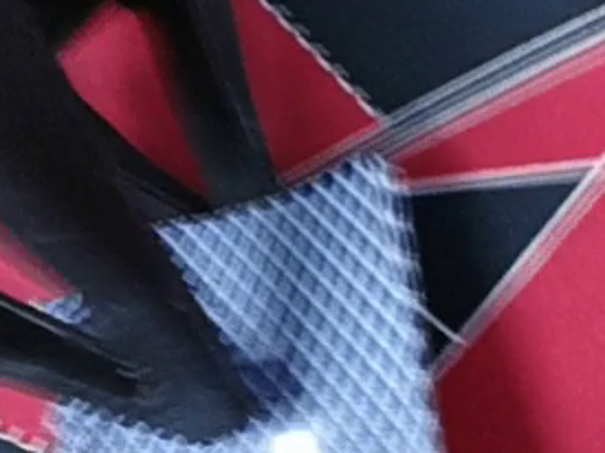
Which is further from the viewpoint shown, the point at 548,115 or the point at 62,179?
the point at 548,115

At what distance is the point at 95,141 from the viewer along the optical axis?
8.5 cm

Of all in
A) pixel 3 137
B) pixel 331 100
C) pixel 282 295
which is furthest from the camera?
pixel 331 100

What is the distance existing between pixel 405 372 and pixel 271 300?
27mm

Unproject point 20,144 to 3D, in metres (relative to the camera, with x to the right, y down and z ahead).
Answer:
(-0.029, -0.009, 0.073)

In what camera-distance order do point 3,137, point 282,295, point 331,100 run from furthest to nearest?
point 331,100 → point 282,295 → point 3,137

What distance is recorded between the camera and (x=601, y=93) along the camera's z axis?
0.444 feet

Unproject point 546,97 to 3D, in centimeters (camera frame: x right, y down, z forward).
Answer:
(4.7, -2.6, 13.9)

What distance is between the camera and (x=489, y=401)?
0.127m

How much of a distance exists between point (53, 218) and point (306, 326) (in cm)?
5.3

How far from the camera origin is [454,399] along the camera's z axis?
12.9cm

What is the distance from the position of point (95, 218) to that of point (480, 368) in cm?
7.6

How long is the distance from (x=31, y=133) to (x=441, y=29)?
9.9 cm

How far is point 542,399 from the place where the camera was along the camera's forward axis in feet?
0.405

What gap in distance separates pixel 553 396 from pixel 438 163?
4.9cm

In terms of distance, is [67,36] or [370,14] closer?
[67,36]

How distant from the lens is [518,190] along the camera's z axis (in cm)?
13.6

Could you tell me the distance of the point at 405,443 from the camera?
0.108 m

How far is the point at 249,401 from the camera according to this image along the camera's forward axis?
113mm

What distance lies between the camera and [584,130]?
13.4 cm

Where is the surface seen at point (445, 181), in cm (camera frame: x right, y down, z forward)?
(2.7, -0.9, 14.1)

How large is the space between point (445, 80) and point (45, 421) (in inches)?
4.46
